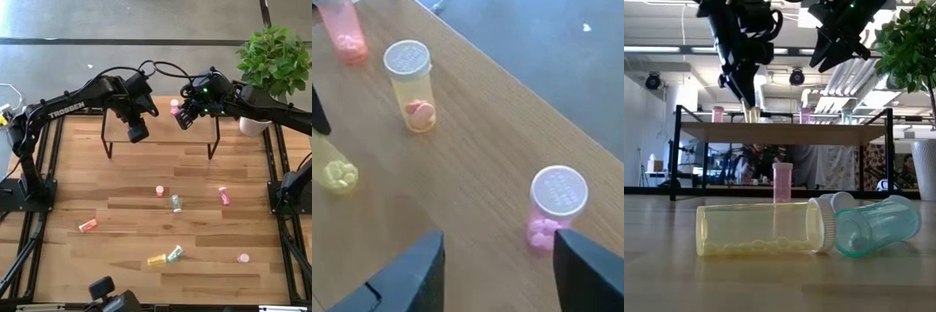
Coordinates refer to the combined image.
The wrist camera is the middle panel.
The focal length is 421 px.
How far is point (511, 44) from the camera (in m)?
1.614
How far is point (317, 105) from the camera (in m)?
0.248
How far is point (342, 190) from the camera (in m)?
0.269
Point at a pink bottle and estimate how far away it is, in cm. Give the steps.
Pixel: (556, 204)
Opposite edges: (531, 206), (582, 210)
Size in the image = sqrt((582 - 531)**2 + (210 - 206)**2) = 51 px
Real size ~ 2.3 cm
Depth = focal length * real size / size in the image = 421 * 2.3 / 51 = 19.0 cm
